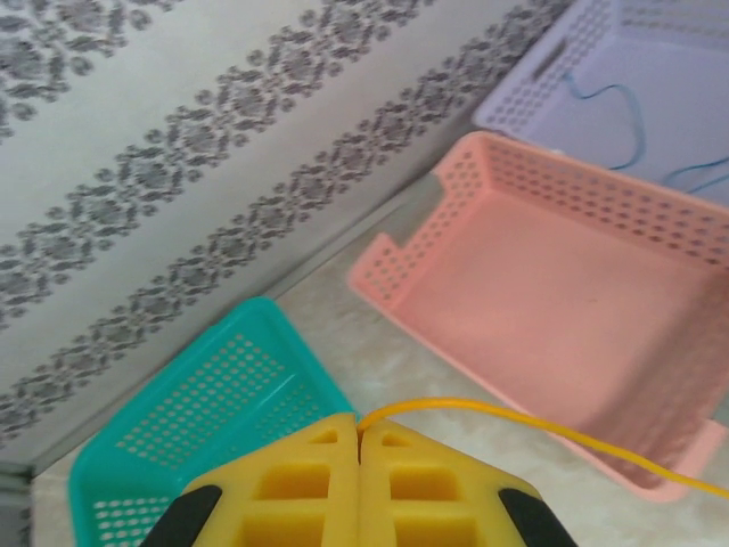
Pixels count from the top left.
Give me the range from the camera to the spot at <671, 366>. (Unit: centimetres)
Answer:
35.7
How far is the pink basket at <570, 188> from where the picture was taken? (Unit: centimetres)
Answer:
41.9
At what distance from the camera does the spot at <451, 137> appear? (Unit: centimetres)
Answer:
57.9
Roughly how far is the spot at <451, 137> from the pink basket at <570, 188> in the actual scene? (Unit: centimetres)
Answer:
20.3
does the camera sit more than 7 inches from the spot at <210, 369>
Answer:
Yes.
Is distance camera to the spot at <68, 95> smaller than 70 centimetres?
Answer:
Yes.
